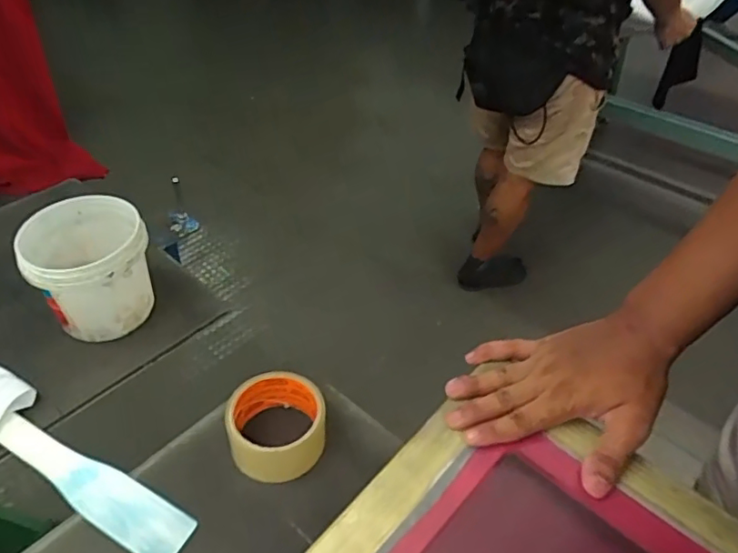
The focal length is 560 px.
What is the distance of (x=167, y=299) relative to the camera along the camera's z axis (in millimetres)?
650

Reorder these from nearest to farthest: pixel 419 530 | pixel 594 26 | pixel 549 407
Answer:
pixel 419 530
pixel 549 407
pixel 594 26

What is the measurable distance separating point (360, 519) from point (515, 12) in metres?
1.157

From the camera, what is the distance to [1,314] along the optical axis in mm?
640

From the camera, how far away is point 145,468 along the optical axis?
509 millimetres

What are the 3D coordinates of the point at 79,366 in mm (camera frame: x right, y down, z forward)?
(-314, 97, 590)

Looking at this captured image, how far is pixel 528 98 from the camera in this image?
4.571 ft

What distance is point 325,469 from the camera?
52.5 centimetres

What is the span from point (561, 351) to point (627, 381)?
5.5 centimetres

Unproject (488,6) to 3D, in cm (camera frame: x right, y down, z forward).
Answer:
(26.9, -61.5, 131.2)

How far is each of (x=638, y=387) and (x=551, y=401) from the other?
0.210 feet

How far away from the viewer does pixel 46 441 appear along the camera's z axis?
1.706 feet

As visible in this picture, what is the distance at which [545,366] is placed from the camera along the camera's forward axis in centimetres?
49.1

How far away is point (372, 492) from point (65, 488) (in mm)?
278

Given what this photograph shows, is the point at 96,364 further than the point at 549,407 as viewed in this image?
Yes

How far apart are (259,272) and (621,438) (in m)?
1.588

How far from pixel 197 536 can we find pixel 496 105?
47.81 inches

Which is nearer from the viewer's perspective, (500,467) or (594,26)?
(500,467)

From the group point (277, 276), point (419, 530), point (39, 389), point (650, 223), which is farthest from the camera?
point (650, 223)

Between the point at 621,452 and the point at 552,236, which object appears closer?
the point at 621,452

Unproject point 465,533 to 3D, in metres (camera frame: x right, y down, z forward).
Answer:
(0.069, 0.187, 0.418)

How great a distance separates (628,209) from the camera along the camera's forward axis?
2.137 metres

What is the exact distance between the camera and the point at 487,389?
19.51 inches
